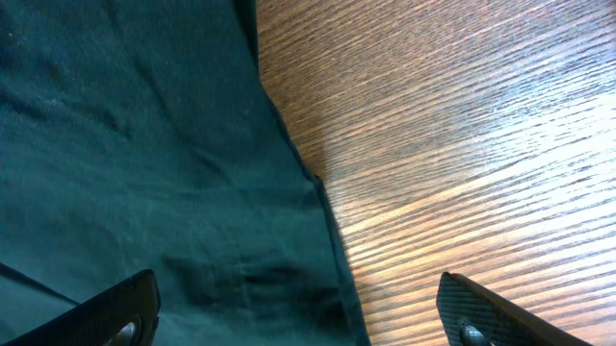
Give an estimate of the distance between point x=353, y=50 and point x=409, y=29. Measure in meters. 0.020
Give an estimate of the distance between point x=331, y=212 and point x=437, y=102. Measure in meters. 0.065
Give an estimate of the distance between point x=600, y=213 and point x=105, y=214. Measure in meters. 0.229
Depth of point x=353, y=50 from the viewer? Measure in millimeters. 115
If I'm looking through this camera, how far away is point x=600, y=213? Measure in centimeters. 13.2
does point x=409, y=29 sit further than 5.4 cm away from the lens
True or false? True
